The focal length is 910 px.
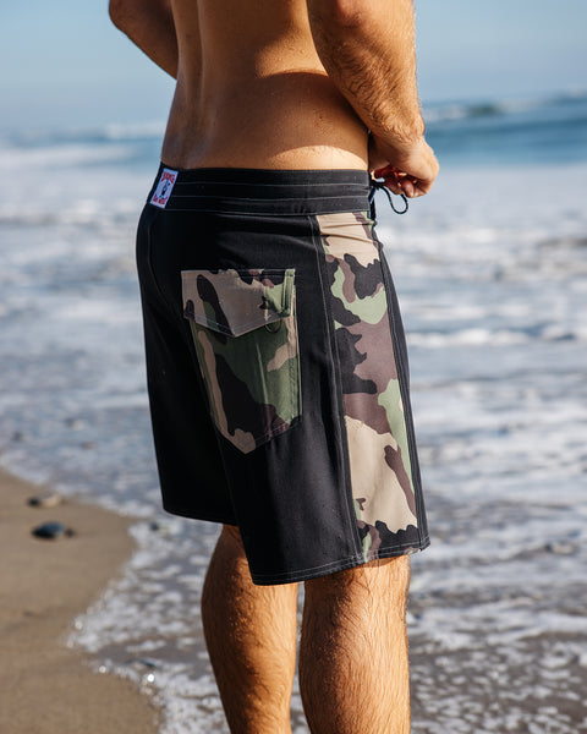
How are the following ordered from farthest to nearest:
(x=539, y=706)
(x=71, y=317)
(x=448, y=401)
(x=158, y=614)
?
1. (x=71, y=317)
2. (x=448, y=401)
3. (x=158, y=614)
4. (x=539, y=706)

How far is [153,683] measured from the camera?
245cm

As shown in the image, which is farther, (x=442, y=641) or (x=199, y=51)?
(x=442, y=641)

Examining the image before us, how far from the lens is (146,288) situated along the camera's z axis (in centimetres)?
180

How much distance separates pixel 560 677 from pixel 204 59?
182 cm

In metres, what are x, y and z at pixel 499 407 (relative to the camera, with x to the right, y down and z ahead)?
(1.02, 0.20, 4.48)

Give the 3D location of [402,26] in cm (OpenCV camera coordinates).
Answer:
(18, -57, 150)

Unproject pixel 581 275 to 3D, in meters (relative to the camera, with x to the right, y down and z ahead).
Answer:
(2.52, -0.80, 7.94)

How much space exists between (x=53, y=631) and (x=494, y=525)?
5.24 feet

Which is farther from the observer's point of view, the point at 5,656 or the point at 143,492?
the point at 143,492

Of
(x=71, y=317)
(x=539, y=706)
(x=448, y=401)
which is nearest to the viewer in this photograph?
(x=539, y=706)

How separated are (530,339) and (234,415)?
14.7ft

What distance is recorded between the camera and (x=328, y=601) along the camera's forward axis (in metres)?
1.63

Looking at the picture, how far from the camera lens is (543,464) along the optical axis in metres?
3.80

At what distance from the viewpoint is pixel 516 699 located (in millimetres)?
2350

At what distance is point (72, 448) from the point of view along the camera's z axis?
166 inches

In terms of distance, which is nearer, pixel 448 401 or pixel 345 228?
pixel 345 228

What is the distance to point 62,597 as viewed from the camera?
2.91 meters

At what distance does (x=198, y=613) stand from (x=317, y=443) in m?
1.45

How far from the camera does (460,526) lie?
333 cm

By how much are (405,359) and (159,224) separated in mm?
519

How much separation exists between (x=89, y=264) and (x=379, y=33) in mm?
8261

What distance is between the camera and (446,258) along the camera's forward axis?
9156 millimetres
